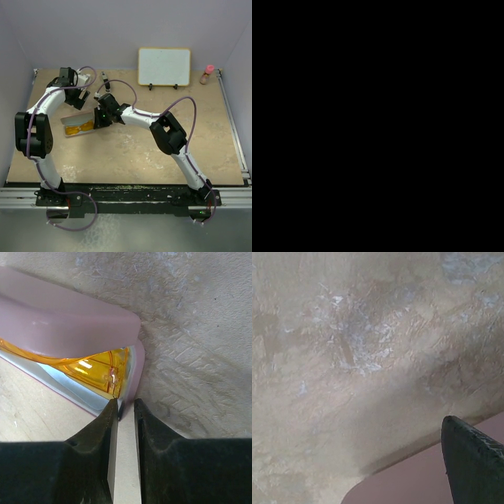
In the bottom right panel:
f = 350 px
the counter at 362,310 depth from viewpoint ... 8.4 inches.
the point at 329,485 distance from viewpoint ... 10.6 inches.
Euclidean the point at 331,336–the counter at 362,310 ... 1.1 inches.
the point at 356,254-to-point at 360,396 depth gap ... 1.3 inches.
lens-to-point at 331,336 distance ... 8.8 inches.
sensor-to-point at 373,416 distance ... 9.4 inches.
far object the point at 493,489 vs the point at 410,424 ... The point at 410,424.
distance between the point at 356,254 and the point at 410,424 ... 4.6 inches.
